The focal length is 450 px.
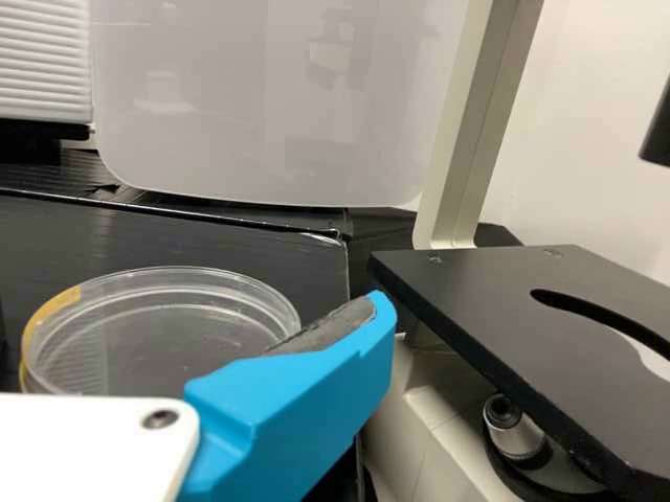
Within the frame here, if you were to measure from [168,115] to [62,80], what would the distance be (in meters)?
0.141

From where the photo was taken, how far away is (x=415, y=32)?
0.335 meters

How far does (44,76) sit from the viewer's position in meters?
0.390

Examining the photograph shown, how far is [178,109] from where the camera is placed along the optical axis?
1.085ft

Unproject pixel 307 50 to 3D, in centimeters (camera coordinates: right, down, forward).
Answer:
(-2.0, -14.3, 32.8)

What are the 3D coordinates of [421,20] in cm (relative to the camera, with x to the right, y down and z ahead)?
(6.2, -16.6, 33.2)

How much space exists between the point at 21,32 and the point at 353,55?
26.7 centimetres

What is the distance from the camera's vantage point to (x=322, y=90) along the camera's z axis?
13.53 inches

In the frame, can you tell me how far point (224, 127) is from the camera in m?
0.342

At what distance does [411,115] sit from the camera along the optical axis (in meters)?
0.363

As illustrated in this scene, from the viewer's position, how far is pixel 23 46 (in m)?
0.372

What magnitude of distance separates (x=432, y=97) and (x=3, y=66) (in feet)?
1.139

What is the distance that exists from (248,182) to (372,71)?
12.8 cm

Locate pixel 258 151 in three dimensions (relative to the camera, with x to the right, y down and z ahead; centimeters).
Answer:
(-6.1, -7.7, 35.6)

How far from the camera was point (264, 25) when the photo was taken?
315 millimetres

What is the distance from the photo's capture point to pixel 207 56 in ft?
1.043

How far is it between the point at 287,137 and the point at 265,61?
0.056 meters

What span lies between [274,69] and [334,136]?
0.218 feet
